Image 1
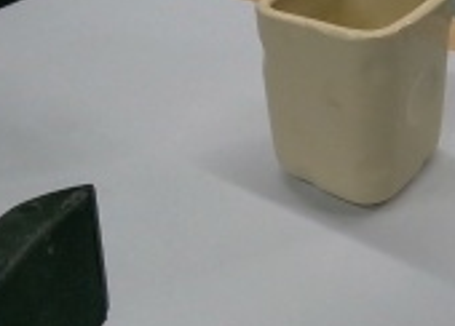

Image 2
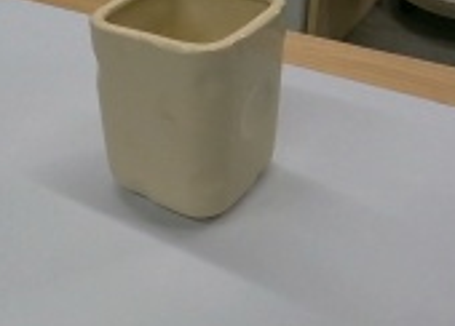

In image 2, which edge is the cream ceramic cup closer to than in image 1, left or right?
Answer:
left
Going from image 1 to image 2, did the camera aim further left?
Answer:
no
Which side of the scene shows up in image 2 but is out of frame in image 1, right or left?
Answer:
right
